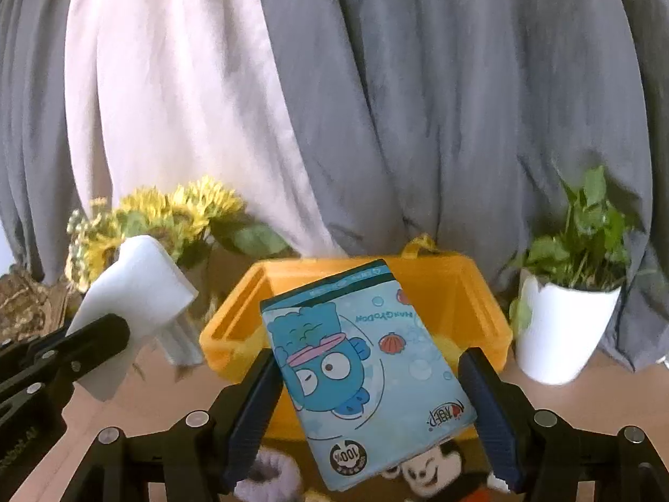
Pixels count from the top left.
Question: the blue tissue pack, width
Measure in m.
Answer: approx. 0.048 metres

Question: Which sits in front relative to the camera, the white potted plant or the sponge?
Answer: the sponge

